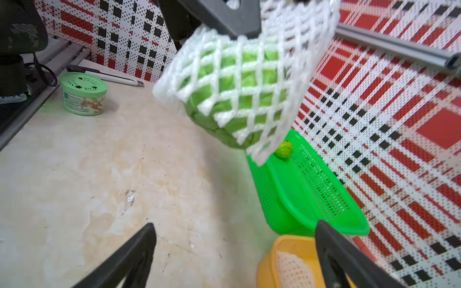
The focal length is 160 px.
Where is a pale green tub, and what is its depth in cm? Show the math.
Pixel: (83, 93)
Edge pixels: (77, 114), (85, 73)
Size in pixels = √((85 - 77)² + (114 - 73)²) = 42 px
Physical size ≈ 8.5 cm
Distance = focal length × physical size / size in pixels = 160 × 8.5 / 42 = 32.4 cm
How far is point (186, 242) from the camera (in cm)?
25.0
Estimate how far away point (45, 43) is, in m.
0.25
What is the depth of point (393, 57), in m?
0.48
